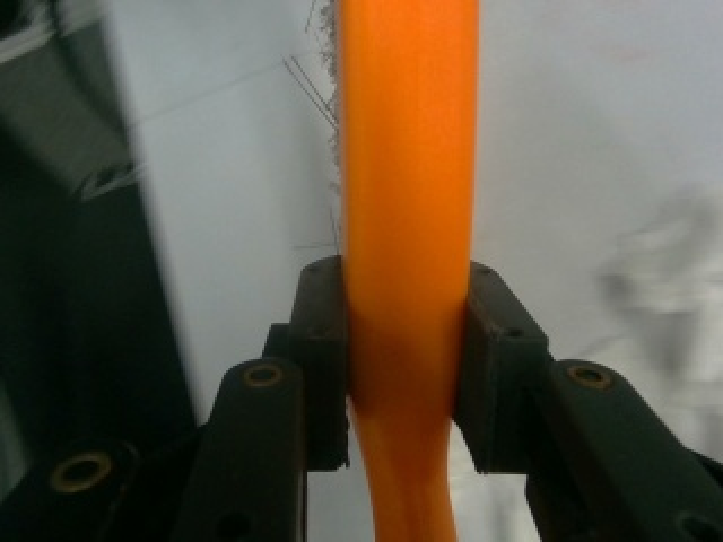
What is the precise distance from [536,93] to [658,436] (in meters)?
0.184

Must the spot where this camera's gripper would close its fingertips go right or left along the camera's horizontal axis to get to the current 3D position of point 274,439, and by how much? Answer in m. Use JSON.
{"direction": "left", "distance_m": 0.017}

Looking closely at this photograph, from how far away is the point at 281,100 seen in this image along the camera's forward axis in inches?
8.97

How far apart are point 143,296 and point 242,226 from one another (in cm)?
6.4

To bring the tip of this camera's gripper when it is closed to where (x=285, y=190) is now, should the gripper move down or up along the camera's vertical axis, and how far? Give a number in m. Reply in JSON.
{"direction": "up", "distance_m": 0.042}

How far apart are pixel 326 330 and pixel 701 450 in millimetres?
169

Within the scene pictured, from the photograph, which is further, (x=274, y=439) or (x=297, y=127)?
(x=297, y=127)

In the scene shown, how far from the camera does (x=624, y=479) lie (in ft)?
0.173

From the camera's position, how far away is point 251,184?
0.222m

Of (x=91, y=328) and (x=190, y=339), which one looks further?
(x=91, y=328)

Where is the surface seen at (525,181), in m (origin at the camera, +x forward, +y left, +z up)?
(0.204, -0.068, 0.037)

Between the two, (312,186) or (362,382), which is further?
(312,186)

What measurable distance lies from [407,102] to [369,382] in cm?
4.9

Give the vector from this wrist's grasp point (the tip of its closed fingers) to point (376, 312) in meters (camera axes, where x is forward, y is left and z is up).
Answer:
(-0.026, 0.004, -0.001)

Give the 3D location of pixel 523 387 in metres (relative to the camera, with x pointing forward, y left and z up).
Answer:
(0.077, -0.025, -0.018)

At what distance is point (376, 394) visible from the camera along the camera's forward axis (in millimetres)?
91

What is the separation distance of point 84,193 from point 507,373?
0.240 m

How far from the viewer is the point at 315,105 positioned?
0.740ft

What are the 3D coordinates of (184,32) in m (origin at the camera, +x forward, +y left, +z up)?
(0.241, 0.088, 0.119)

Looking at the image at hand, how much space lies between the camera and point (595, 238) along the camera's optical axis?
7.70 inches

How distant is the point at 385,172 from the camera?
0.080 meters

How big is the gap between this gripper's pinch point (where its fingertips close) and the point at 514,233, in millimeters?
106

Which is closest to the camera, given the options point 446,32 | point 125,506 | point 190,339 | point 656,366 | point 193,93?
point 125,506

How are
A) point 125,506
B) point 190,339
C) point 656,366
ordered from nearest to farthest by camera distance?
1. point 125,506
2. point 656,366
3. point 190,339

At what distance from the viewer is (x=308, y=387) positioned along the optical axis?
3.04 inches

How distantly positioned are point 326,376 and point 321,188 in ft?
0.494

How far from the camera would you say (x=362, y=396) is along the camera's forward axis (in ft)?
0.303
